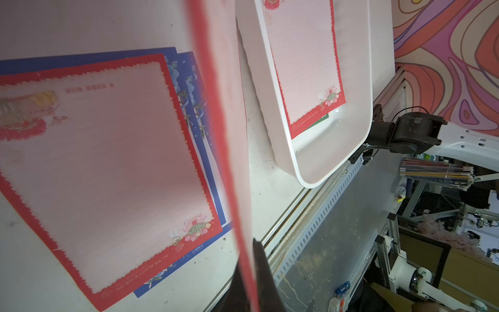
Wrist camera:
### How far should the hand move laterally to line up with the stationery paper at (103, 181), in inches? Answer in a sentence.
Laterally, the stationery paper at (103, 181) lies away from the gripper tips by 6.4 inches left.

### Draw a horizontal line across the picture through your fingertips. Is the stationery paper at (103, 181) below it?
No.

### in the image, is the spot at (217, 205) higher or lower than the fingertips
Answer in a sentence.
In the image, the spot at (217, 205) appears higher than the fingertips.

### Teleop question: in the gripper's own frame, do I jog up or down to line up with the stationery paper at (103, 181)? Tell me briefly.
You'd move down.

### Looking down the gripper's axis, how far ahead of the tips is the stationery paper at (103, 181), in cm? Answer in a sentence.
Depth-wise, along the approach, the stationery paper at (103, 181) lies in front of the fingers by 9.5 centimeters.

